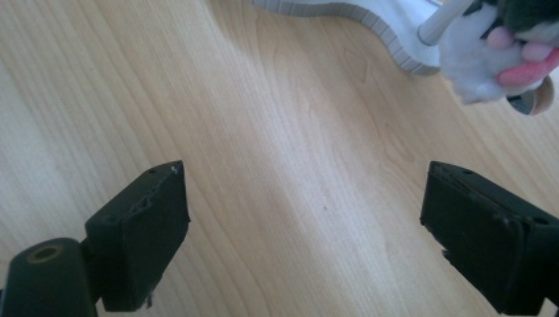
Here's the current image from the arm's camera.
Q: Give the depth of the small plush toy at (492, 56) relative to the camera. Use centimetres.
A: Around 14.0 cm.
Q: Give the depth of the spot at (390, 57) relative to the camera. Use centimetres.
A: Around 23.8 cm.
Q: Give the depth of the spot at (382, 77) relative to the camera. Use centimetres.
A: Around 23.4 cm.
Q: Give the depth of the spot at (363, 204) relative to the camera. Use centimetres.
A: Around 21.8 cm.
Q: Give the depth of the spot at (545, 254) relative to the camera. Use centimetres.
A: Around 6.0 cm.
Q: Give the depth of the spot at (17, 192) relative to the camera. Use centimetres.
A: Around 19.1 cm.
